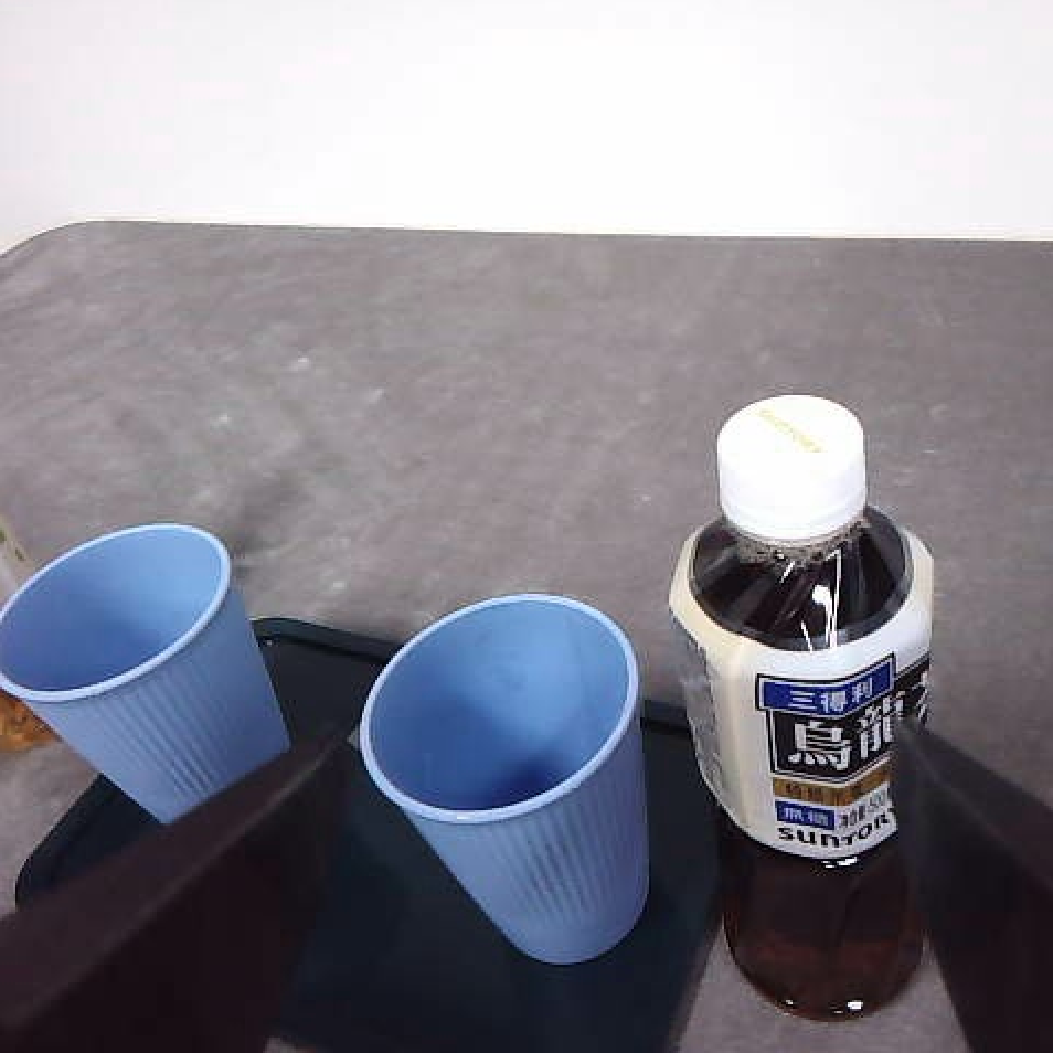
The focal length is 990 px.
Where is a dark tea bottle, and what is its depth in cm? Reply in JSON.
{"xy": [809, 700], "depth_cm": 21.4}
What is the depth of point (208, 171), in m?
0.848
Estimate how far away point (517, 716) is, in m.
0.347
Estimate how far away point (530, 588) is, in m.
0.481
